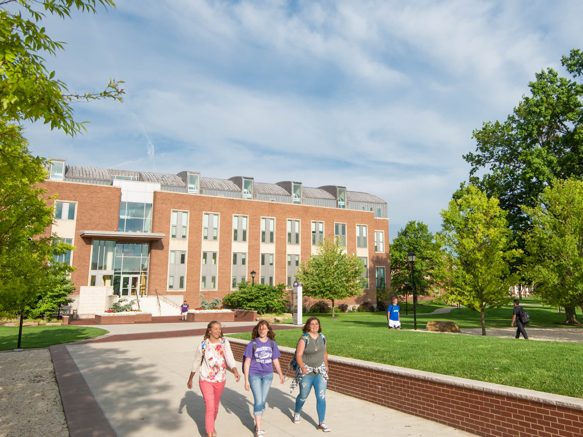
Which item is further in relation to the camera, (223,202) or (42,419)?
(223,202)

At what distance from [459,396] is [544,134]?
93.8 feet

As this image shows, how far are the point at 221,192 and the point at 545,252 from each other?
133 ft

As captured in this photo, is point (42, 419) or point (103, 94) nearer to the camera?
point (103, 94)

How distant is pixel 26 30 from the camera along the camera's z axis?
4.18m

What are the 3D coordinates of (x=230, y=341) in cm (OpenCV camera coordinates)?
(-182, 382, 1685)

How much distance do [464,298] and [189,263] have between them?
3188 centimetres

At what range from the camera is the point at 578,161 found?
27922 millimetres

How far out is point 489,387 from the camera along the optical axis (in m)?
7.32

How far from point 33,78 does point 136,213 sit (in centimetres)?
4608

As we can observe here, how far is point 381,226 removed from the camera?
6039cm

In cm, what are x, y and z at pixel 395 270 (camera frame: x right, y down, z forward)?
(1347, 663, 6550)

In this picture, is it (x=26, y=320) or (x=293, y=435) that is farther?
(x=26, y=320)

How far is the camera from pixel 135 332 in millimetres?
27697

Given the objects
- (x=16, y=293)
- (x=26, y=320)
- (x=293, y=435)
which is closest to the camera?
(x=293, y=435)

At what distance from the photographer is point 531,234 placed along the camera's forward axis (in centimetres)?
2288

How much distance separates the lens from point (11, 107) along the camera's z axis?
4188mm

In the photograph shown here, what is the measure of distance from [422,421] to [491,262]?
52.0 ft

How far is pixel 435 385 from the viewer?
8284 mm

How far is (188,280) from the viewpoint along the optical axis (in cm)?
4949

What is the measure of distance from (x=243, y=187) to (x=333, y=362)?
153ft

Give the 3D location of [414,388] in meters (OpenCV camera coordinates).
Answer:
(2.11, 2.87, 8.78)

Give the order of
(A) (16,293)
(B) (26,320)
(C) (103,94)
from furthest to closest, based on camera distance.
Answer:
(B) (26,320) > (A) (16,293) > (C) (103,94)
